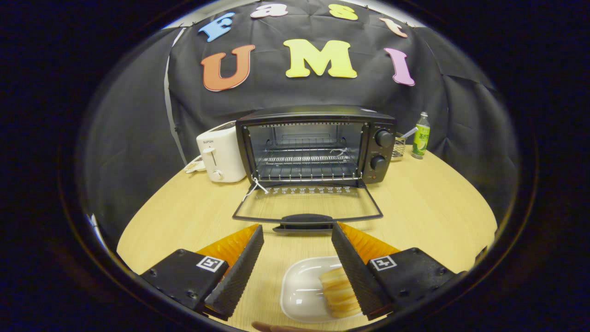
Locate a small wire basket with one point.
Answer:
[399,148]

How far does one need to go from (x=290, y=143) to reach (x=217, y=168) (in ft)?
0.848

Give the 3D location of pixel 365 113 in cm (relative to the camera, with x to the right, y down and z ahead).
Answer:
(13.8, -13.9, 27.0)

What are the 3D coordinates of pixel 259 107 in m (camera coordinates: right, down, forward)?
(-0.186, -0.350, 0.634)

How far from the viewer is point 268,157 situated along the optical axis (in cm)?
41.8

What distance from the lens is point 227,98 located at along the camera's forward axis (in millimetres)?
605

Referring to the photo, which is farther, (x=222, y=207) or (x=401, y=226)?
(x=222, y=207)

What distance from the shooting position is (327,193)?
344 millimetres

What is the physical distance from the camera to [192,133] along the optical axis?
686mm

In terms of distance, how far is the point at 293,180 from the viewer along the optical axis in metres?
0.338

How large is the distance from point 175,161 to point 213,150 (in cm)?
63.7

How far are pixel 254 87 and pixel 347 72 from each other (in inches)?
18.05

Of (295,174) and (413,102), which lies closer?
(295,174)

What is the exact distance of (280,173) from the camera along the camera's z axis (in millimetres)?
355

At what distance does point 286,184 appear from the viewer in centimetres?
35.7

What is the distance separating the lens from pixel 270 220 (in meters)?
0.231

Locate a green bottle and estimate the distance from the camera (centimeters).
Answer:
(420, 136), 41.4 centimeters

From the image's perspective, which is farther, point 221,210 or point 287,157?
point 287,157

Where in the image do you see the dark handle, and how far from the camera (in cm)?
[304,220], 22.4 cm

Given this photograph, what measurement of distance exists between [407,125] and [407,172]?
18.79 inches
